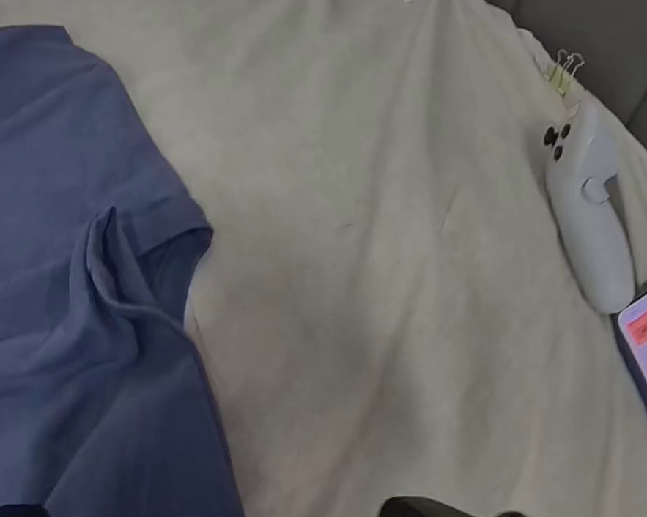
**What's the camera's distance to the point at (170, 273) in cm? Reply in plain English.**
Looking through the camera, the point at (170, 273) is about 17.0 centimeters away.

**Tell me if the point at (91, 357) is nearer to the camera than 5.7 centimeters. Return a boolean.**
false

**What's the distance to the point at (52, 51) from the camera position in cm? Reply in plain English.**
In camera coordinates, the point at (52, 51) has a depth of 24.5 centimeters.

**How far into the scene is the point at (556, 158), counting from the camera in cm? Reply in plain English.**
Relative to the camera, the point at (556, 158) sits at a depth of 24.2 centimeters.

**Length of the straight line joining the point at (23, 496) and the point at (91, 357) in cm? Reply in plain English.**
Between the point at (23, 496) and the point at (91, 357), the distance is 6.0 centimeters.

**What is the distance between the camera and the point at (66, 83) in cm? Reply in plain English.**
The z-distance from the camera to the point at (66, 83) is 22.2 centimeters.

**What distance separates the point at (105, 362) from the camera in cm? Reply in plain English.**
The depth of the point at (105, 362) is 13.7 centimeters.

